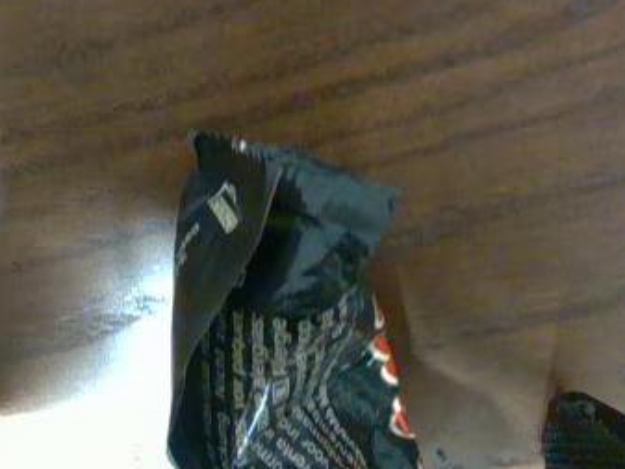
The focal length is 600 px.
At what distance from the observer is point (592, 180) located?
8.7cm

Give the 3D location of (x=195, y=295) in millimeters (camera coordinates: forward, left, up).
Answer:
(70, 14, -7)

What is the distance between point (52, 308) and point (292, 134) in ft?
0.158

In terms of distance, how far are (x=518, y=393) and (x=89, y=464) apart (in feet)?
0.244

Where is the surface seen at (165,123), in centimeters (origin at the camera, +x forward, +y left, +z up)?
(8.4, 2.1, 1.6)

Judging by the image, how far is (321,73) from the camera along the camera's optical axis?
8.2 cm

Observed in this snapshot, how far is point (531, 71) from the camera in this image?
0.270 ft

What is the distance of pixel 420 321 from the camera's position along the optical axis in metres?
0.095

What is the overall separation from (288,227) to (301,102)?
25 mm

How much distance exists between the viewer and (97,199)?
88mm

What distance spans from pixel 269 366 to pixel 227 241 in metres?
0.015

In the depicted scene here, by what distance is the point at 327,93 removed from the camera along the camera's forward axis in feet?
0.272

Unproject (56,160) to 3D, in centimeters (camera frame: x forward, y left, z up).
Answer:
(8.6, 3.8, 1.1)

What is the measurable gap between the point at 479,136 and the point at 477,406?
4.4 centimetres

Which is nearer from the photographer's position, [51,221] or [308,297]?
[308,297]

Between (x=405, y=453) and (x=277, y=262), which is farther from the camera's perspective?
(x=405, y=453)

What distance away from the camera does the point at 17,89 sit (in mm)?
82

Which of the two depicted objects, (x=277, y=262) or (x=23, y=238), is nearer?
(x=277, y=262)

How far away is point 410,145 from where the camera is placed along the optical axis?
0.085m

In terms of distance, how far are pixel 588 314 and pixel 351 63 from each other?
5.2 centimetres

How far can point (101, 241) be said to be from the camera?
0.090 m
